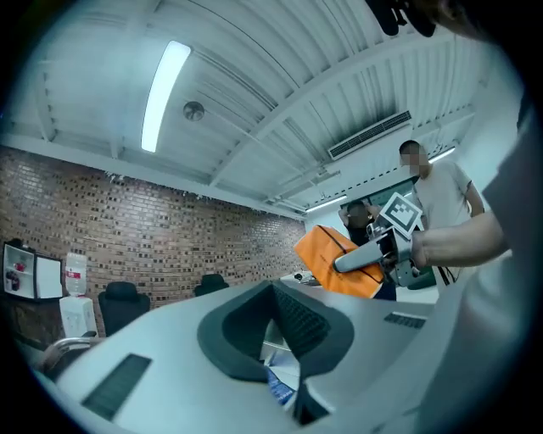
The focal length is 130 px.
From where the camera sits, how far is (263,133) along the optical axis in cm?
199.9

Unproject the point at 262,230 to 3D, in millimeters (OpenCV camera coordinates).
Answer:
(-434, 380, 4192)

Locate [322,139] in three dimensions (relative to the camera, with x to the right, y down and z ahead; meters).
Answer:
(1.086, -1.836, 2.581)

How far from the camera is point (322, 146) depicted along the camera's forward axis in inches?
109.31

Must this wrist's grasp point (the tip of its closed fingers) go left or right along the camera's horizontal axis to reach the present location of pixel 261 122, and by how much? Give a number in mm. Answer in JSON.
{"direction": "left", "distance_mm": 257}

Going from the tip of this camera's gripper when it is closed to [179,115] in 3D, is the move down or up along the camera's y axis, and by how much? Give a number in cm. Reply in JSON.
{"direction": "up", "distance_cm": 187.3}

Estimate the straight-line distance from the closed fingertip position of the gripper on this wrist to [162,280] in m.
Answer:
2.84

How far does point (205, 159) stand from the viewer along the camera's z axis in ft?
8.80

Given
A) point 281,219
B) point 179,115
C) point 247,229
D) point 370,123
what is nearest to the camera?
point 179,115

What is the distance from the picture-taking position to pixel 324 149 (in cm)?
288.7

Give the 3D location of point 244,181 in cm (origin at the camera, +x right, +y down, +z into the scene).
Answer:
(-92.2, -110.3, 367.1)

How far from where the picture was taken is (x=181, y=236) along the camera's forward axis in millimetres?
2282

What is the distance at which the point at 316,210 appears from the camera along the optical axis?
6.17 meters

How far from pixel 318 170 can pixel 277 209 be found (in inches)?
92.57

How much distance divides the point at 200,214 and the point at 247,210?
1489 millimetres

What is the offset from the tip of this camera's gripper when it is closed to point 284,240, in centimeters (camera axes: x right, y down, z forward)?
(33.9, 78.9, 479.6)

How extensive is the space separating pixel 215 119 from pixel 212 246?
264.4 cm

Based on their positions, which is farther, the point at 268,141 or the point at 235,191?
the point at 235,191

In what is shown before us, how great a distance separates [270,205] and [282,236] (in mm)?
1304

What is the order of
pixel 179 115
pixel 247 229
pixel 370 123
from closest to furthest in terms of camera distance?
1. pixel 179 115
2. pixel 370 123
3. pixel 247 229

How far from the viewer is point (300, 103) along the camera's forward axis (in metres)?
1.56

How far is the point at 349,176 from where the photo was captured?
4297 millimetres

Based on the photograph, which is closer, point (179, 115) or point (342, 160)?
point (179, 115)

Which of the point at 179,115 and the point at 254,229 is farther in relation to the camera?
the point at 254,229

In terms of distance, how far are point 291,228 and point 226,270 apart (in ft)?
11.16

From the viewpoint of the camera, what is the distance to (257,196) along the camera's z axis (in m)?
4.44

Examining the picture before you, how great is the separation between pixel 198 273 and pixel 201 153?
2623mm
